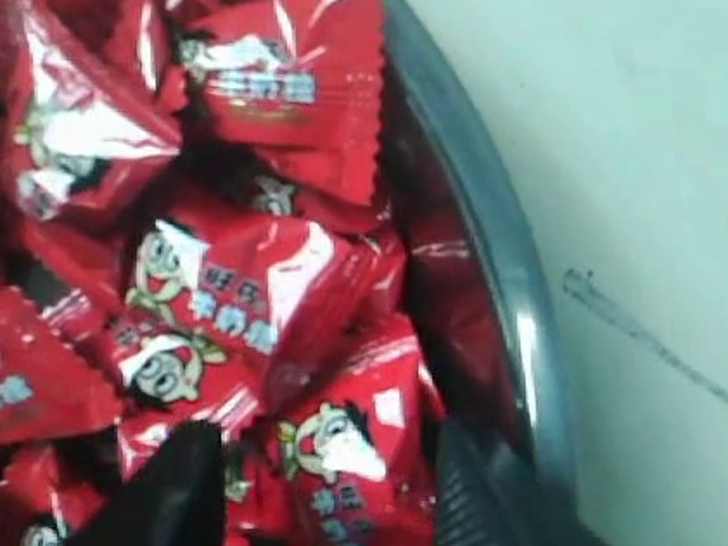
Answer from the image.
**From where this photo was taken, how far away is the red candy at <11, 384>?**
132 mm

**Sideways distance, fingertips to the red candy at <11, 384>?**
49 mm to the left

